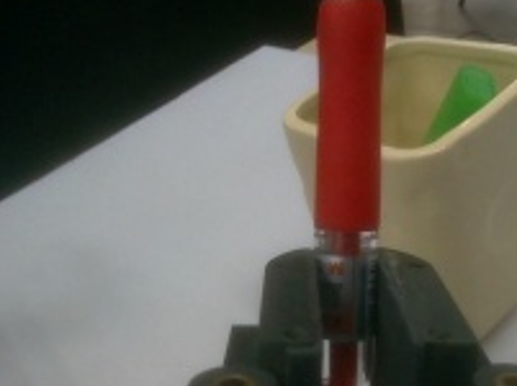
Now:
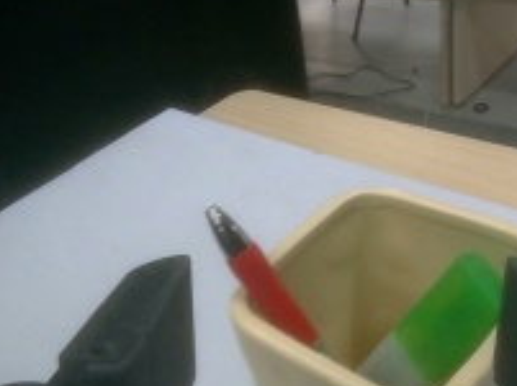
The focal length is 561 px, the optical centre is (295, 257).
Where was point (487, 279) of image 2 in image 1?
[487, 82]
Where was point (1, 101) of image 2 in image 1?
[122, 53]
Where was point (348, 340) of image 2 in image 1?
hidden
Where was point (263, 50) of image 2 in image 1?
hidden
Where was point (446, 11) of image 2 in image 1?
out of view
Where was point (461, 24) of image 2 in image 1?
out of view
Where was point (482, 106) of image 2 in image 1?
out of view
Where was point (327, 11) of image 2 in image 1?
out of view
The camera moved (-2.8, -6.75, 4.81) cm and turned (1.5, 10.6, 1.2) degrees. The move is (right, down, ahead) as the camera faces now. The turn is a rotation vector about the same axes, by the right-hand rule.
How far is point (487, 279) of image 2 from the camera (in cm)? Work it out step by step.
Match in image 1: (487, 82)
Lens distortion: small
Without the rotation = (487, 82) rotated by (-1.5, -10.6, -1.2) degrees = (372, 102)
Shift in y = 102 − 279 = -177 px
Pixels from centre = 102 − 257 = -155 px
Depth = (focal length × move down − pixels from centre × move ahead) / shift = (561 × (-6.75) − (-155) × 4.81) / (-177) = (-3786.75 − (-745.55)) / (-177) = -3041.2 / (-177) = 17.2 cm
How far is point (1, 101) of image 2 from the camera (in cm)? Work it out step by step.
Match in image 1: (122, 53)
Lens distortion: small
Without the rotation = (122, 53) rotated by (-1.5, -10.6, -1.2) degrees = (-2, 59)
Shift in y = 59 − 101 = -42 px
Pixels from centre = 59 − 257 = -198 px
Depth = (focal length × move down − pixels from centre × move ahead) / shift = (561 × (-6.75) − (-198) × 4.81) / (-42) = (-3786.75 − (-952.38)) / (-42) = -2834.37 / (-42) = 67.5 cm
